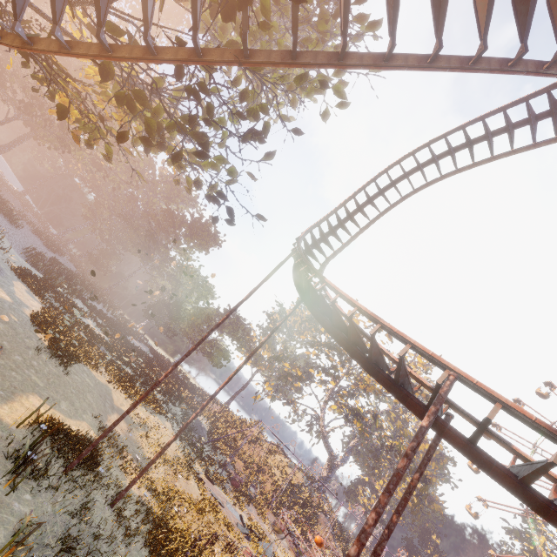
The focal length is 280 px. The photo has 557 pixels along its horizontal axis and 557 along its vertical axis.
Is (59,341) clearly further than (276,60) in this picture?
Yes

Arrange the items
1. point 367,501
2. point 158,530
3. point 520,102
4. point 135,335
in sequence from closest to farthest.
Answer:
point 158,530, point 520,102, point 135,335, point 367,501

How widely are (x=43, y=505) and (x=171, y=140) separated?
473 inches

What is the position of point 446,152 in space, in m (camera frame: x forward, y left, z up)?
(16.00, -9.62, 7.22)

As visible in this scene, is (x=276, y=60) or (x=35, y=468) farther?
(x=35, y=468)

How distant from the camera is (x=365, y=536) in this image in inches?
179

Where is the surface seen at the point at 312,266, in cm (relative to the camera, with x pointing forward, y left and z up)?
(1084, -130, 46)

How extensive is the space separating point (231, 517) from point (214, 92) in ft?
87.4

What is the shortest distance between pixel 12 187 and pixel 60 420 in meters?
79.8

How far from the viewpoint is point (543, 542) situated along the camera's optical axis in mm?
59156

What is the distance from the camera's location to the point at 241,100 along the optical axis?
22.1 feet

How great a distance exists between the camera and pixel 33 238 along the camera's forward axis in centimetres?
4338

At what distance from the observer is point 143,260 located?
188 feet

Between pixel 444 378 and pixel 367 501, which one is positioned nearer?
pixel 444 378

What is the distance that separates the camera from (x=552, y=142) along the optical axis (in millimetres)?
12062

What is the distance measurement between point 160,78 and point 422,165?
48.9ft

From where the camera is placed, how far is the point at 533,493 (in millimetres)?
5090

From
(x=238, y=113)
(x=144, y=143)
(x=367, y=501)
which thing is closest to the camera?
(x=238, y=113)

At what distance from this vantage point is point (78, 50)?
5668 mm

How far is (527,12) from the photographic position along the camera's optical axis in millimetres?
5305

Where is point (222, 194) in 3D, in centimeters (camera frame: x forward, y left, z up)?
(1308, 264, 394)

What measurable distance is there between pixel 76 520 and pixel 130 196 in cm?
6450

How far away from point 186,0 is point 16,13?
6014 mm
